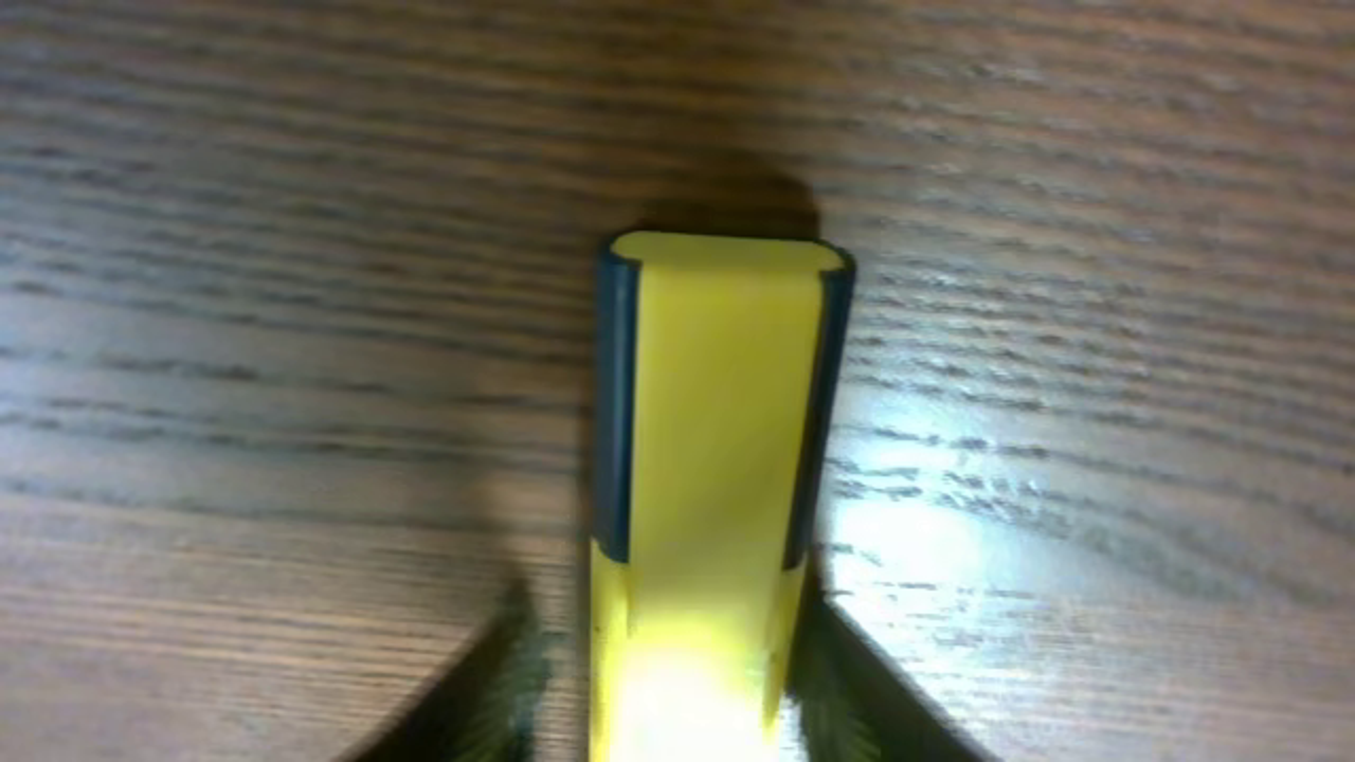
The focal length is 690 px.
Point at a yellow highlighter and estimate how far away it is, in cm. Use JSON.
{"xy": [723, 307], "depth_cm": 6.1}
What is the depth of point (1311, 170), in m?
0.069
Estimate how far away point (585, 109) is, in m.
0.067
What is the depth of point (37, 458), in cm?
8.5
